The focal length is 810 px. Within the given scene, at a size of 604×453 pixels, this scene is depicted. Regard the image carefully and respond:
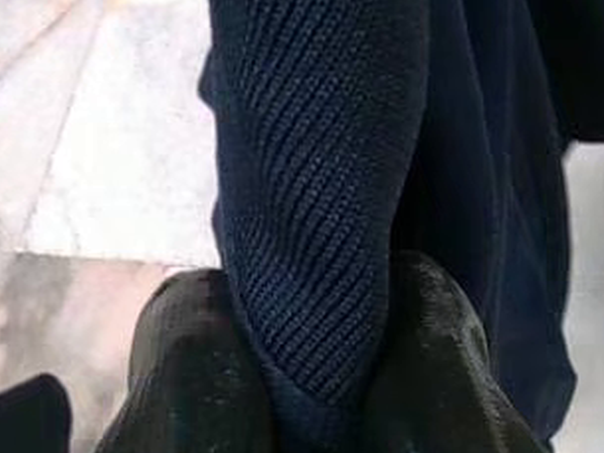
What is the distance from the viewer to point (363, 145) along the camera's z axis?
65mm

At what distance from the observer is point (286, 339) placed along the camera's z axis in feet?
0.221

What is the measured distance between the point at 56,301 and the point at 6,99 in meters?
0.282

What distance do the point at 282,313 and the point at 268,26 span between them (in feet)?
0.076

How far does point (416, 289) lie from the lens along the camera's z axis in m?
0.076

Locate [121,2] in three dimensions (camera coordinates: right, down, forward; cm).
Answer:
(-22.3, -27.6, 98.1)

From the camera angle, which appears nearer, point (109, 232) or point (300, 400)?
point (300, 400)

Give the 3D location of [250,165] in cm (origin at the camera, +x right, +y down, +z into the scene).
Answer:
(-0.4, -0.5, 6.6)

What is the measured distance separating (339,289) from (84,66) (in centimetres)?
98.4

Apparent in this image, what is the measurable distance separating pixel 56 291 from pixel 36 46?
0.322 meters

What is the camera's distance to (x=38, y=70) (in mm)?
1016

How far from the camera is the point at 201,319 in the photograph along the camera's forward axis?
0.070 metres

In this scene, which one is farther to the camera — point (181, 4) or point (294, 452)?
point (181, 4)

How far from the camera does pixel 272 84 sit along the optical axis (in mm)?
64

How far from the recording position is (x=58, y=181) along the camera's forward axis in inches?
38.61

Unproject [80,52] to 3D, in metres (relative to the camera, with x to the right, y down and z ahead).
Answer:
(-0.279, -0.219, 0.994)

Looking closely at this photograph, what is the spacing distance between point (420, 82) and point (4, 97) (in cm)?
105.5

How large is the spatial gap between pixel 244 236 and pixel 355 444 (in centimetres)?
2.0

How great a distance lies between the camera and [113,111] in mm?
963

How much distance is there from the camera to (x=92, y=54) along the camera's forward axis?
3.240 ft
